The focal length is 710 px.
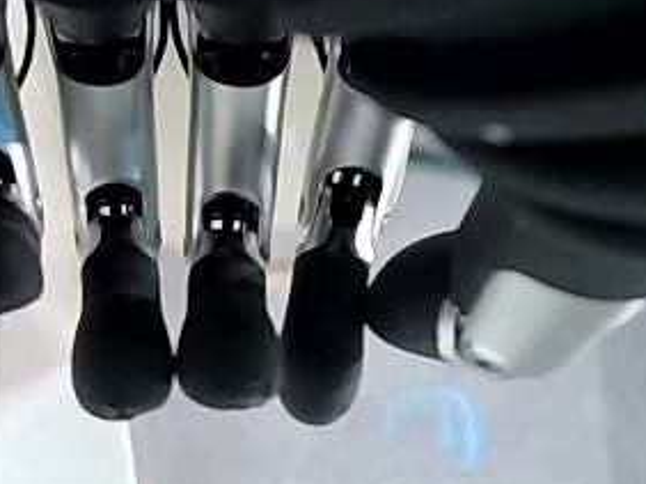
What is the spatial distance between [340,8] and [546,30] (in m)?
0.01

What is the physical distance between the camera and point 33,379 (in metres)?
0.15

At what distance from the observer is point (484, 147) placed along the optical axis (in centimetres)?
6.9

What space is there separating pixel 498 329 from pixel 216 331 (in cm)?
4.7

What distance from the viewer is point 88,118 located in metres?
0.12

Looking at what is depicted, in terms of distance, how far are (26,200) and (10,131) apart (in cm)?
1.1

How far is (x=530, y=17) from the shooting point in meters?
0.06

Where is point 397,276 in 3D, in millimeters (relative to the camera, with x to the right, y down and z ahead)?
(12, 6, 124)

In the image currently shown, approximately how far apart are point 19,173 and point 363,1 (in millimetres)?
68

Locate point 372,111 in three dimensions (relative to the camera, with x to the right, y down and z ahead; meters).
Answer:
(0.007, -0.020, 0.121)

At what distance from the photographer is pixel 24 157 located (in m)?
0.11

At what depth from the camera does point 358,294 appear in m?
0.13

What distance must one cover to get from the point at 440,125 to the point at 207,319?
6.8 centimetres

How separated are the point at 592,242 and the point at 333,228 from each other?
0.208 ft

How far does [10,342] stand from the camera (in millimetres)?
141

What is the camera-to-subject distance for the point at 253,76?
0.12 meters

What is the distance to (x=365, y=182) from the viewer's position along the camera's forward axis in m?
0.14

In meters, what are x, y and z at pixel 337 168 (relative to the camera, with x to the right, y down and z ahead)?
(0.002, -0.013, 0.134)
